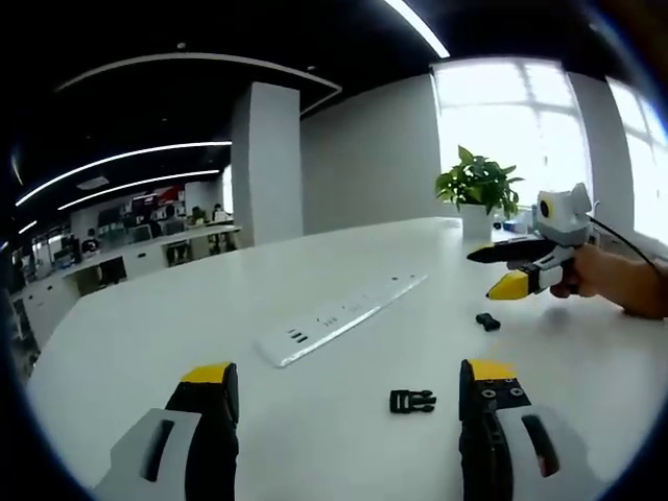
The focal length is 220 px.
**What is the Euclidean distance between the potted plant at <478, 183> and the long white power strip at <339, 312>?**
A straight line from the potted plant at <478, 183> to the long white power strip at <339, 312> would be 29.4 inches long.

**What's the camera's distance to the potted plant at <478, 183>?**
The estimated depth of the potted plant at <478, 183> from the camera is 26.8 inches.

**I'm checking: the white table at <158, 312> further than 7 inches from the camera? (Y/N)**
Y

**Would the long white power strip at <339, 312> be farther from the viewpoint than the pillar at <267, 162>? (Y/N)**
N

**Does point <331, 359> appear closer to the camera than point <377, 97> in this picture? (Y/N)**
Y

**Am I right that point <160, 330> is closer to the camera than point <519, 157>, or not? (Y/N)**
Y

